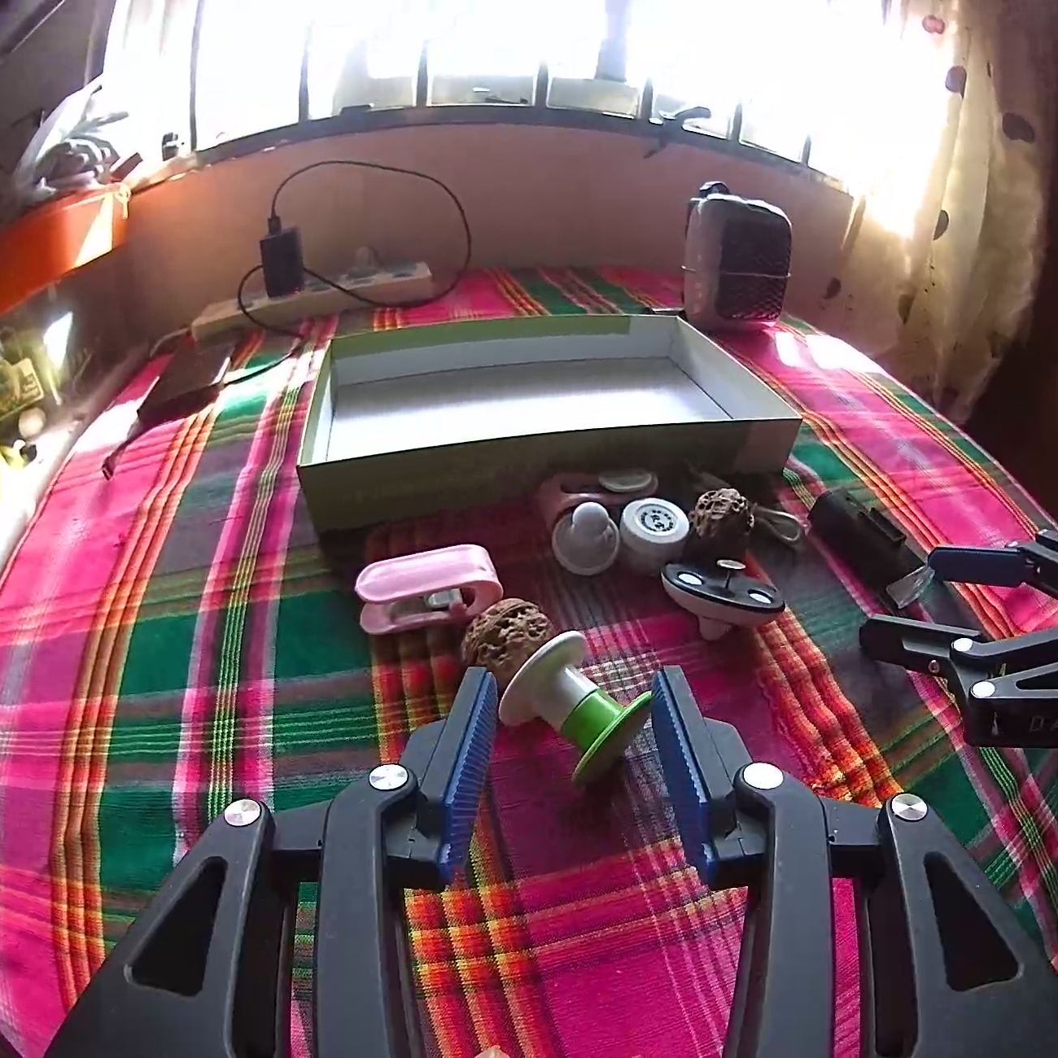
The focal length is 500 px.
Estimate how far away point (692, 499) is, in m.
0.212
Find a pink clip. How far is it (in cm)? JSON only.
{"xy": [448, 585], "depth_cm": 15.6}
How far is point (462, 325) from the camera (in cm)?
28.9
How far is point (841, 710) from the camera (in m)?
0.155
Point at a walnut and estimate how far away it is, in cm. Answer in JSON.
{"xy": [723, 516], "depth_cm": 18.8}
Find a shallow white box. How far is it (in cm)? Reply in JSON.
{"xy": [420, 420], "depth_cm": 26.3}
